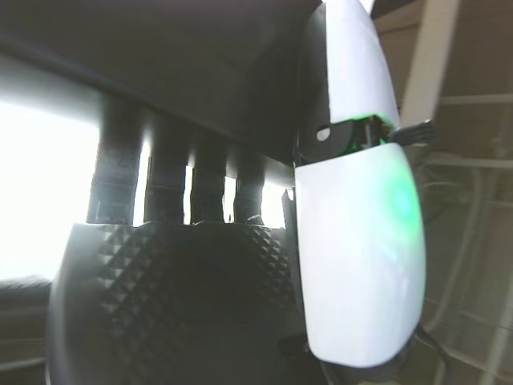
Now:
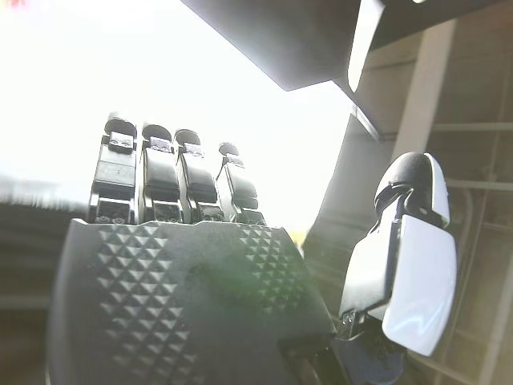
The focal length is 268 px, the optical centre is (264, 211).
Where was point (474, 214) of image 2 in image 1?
[481, 193]
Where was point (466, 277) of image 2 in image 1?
[473, 258]
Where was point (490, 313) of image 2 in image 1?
[498, 294]
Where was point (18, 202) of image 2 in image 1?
out of view
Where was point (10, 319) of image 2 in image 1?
out of view
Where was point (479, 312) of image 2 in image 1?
[486, 293]
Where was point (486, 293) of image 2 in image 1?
[494, 274]
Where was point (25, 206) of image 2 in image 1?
out of view
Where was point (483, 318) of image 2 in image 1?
[490, 300]
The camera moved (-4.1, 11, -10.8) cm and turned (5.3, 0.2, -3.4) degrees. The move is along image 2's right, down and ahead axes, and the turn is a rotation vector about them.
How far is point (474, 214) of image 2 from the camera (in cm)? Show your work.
Match in image 1: (481, 193)
Lens distortion: too large to triangulate
Depth by eye ≈ 191.3 cm
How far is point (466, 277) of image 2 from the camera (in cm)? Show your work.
Match in image 1: (473, 258)
Lens distortion: too large to triangulate
Depth by eye ≈ 191.2 cm
